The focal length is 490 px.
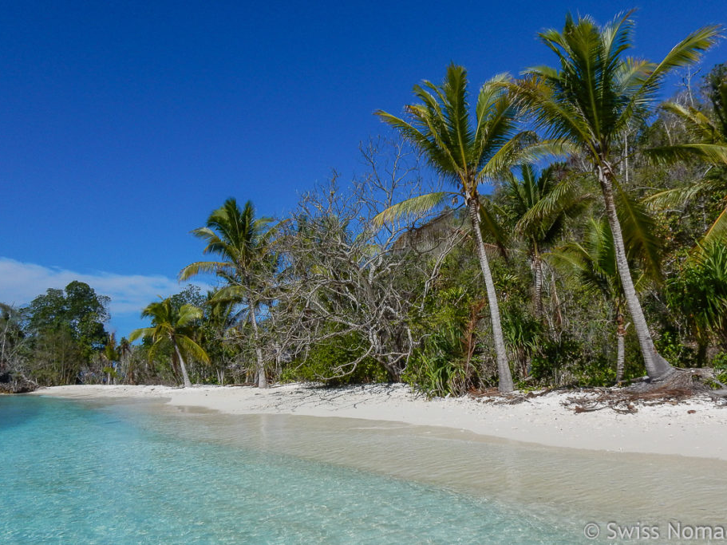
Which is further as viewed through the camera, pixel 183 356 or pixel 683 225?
pixel 183 356

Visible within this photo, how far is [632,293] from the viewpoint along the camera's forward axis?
880 centimetres

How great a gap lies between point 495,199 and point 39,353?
3652cm

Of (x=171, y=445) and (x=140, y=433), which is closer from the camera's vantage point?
(x=171, y=445)

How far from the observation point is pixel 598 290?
12.0 m

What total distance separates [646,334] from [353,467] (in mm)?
5709

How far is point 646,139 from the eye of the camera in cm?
2071

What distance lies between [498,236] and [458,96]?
136 inches

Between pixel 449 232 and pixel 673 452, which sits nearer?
pixel 673 452

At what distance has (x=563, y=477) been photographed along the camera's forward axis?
5.44 meters

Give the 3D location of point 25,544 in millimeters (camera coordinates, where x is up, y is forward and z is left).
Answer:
(-2482, 4372, 3080)

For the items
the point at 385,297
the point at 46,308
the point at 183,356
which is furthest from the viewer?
the point at 46,308

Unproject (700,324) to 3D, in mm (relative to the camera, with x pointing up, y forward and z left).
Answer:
(-956, 9137, -6203)

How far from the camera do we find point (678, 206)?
43.5 ft

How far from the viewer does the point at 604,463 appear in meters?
5.93

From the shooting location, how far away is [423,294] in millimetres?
14045

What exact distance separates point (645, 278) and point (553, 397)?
323cm

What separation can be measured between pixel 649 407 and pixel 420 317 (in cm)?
658

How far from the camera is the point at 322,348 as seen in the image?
15.2 metres

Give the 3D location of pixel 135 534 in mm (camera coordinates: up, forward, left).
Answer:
(-2436, 4485, 2125)

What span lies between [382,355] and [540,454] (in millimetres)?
7388

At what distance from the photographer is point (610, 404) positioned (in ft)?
26.8

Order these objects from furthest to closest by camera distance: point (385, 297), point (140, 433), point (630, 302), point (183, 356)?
1. point (183, 356)
2. point (385, 297)
3. point (140, 433)
4. point (630, 302)
